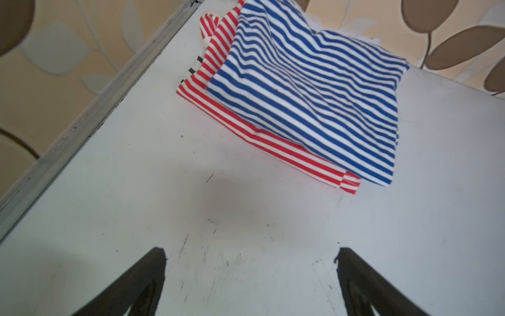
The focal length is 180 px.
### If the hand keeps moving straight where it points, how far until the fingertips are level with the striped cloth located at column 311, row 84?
0.147 m

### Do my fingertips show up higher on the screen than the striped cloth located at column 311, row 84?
no

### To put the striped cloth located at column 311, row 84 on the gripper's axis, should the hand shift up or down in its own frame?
up

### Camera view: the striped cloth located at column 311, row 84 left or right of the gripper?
right

